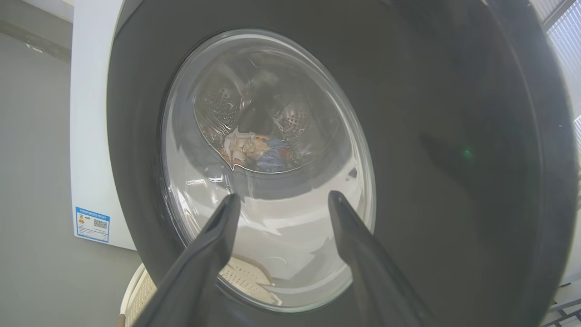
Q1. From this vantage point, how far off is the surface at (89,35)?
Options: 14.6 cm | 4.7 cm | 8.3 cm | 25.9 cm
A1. 25.9 cm

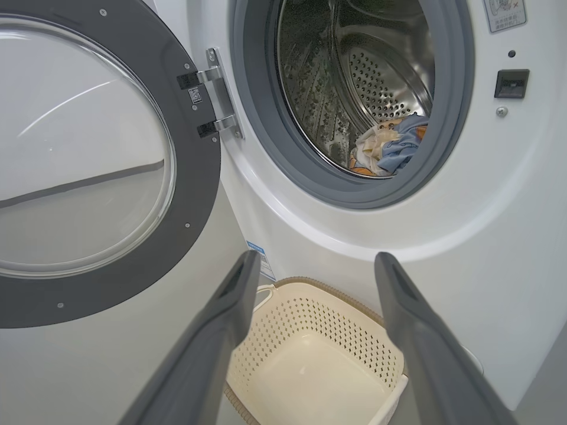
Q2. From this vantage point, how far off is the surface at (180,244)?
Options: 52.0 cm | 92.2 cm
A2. 52.0 cm

